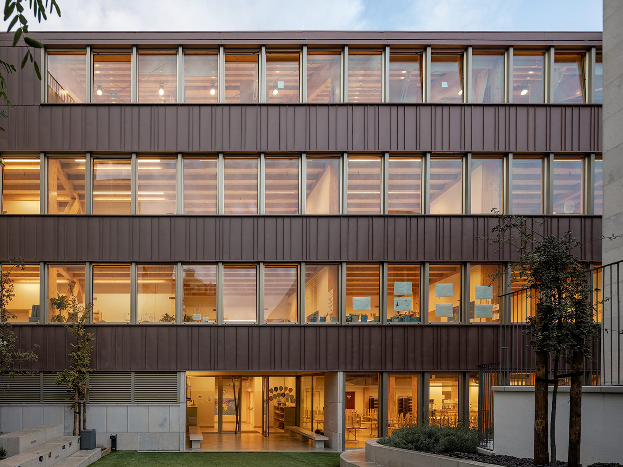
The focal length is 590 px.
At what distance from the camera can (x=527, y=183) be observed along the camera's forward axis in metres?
18.2

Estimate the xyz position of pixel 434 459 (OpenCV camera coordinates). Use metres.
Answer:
(1.99, 3.68, 9.65)

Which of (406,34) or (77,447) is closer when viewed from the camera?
(77,447)

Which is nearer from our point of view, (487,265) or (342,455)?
(342,455)

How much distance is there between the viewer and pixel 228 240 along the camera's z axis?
17.4 metres

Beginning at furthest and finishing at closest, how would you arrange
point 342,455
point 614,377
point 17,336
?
point 17,336 > point 342,455 > point 614,377

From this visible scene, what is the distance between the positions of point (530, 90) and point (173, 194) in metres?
11.5

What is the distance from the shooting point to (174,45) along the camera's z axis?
701 inches

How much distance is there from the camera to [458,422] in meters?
16.1

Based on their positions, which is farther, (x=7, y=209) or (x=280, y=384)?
(x=280, y=384)

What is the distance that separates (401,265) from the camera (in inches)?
705

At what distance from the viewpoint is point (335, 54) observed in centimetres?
1830

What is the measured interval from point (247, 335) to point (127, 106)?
780cm

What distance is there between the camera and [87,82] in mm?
17636

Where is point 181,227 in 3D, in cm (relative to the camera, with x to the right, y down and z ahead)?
(-389, -19, 1739)

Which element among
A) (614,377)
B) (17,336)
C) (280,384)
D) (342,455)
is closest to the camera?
(614,377)

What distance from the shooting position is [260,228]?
17501mm

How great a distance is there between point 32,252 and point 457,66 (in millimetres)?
14127

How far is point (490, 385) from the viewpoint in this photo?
546 inches

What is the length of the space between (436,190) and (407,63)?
13.5 feet

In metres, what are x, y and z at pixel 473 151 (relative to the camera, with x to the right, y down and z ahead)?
(4.90, -2.48, 18.00)

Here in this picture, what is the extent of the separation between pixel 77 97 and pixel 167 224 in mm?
4860

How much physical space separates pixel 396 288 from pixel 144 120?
361 inches
